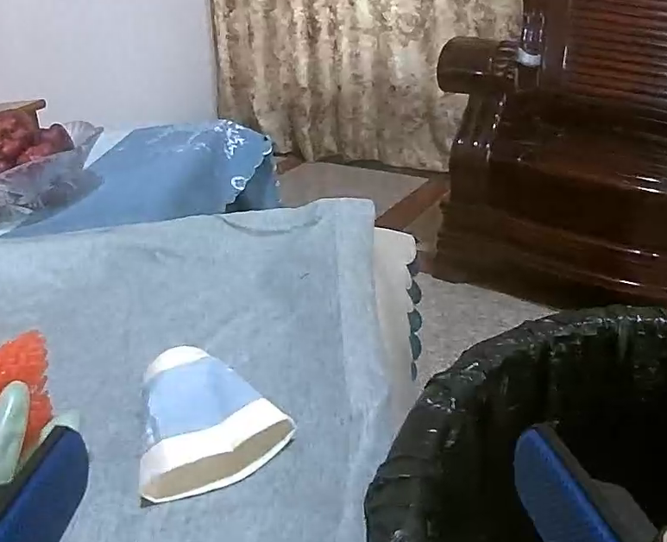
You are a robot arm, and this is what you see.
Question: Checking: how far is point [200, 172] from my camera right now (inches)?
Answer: 33.1in

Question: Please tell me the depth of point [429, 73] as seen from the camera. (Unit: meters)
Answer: 1.998m

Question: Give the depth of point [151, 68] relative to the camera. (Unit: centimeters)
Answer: 215.1cm

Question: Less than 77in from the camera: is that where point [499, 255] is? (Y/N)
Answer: Y

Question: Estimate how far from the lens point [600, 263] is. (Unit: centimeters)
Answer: 112.2cm

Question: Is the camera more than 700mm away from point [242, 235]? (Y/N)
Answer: N

